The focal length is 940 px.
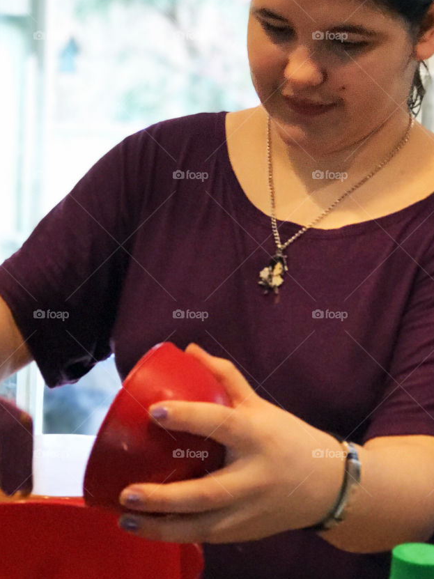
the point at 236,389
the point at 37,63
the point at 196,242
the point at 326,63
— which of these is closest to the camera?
the point at 236,389

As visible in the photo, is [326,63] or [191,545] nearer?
[191,545]

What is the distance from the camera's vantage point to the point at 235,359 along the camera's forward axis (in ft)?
3.31

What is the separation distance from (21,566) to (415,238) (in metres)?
0.51

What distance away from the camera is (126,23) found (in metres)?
2.83

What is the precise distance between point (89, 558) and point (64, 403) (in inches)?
92.6

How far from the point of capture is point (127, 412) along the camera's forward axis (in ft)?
1.88

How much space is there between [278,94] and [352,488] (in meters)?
0.42

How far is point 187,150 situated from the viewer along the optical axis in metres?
1.11

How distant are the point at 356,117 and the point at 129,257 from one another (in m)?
0.31

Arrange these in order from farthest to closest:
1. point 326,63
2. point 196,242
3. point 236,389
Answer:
1. point 196,242
2. point 326,63
3. point 236,389

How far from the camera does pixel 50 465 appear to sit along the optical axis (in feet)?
3.71

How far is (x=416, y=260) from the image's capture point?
96 cm

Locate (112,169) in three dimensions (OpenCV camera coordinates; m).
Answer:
(-0.12, -0.14, 1.11)

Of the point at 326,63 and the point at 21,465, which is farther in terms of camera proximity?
the point at 326,63

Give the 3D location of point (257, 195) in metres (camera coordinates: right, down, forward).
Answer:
(0.05, -0.11, 1.07)

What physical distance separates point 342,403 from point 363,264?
5.8 inches

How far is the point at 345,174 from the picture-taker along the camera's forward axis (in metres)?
1.05

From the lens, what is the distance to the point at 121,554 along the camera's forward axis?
0.72 metres

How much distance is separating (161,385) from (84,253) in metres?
0.50

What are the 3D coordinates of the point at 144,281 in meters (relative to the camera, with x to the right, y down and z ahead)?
(-0.08, -0.01, 1.06)

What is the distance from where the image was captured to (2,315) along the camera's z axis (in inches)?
39.1

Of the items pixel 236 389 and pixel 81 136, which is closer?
pixel 236 389
